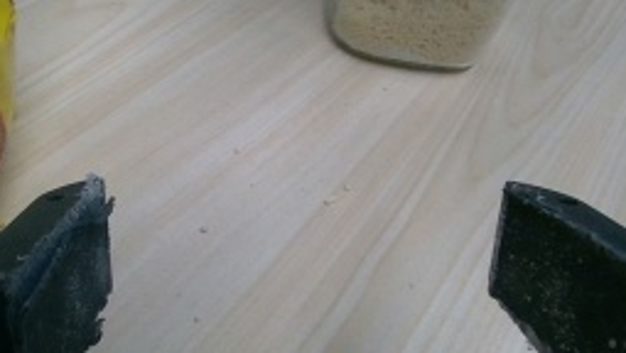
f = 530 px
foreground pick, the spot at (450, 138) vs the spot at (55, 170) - the spot at (55, 170)
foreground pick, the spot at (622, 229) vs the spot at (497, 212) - the spot at (622, 229)
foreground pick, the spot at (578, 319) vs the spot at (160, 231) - the spot at (578, 319)
